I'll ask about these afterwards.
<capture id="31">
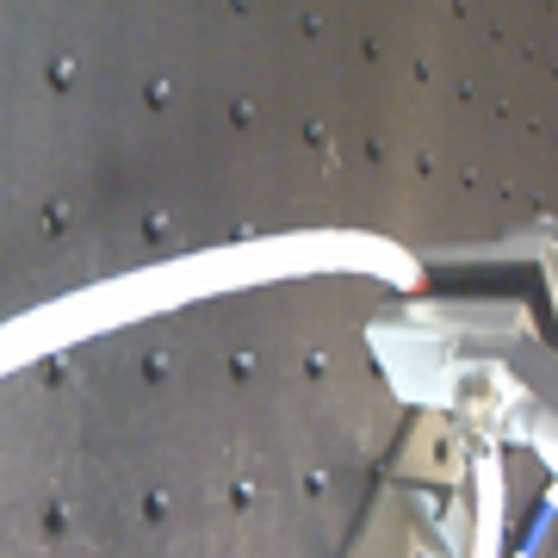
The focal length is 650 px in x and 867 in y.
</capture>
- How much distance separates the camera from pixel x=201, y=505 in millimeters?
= 155
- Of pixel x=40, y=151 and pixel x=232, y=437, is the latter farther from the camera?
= yep
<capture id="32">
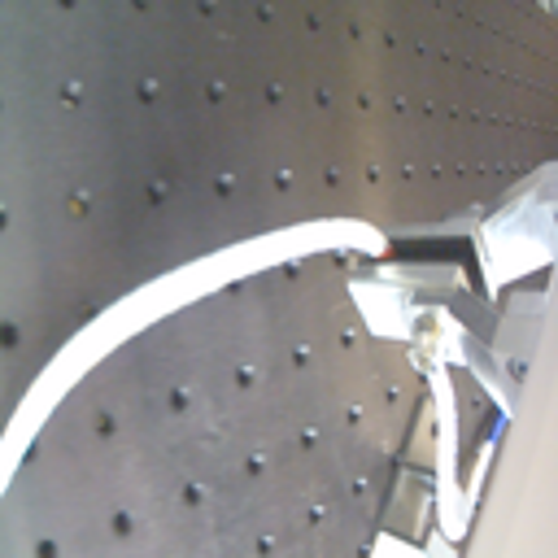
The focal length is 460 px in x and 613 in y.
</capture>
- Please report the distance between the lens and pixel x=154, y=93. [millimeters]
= 138
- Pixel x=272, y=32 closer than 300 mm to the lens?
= yep
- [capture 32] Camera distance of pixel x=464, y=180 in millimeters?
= 240
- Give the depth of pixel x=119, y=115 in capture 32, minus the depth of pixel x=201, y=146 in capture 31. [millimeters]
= -30
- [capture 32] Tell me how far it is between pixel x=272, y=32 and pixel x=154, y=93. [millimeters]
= 53
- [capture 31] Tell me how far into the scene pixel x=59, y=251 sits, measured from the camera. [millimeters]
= 137
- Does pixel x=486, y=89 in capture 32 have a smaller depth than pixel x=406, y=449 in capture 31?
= nope
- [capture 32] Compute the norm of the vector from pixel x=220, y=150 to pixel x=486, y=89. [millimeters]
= 197
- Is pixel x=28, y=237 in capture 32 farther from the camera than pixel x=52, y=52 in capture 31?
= nope
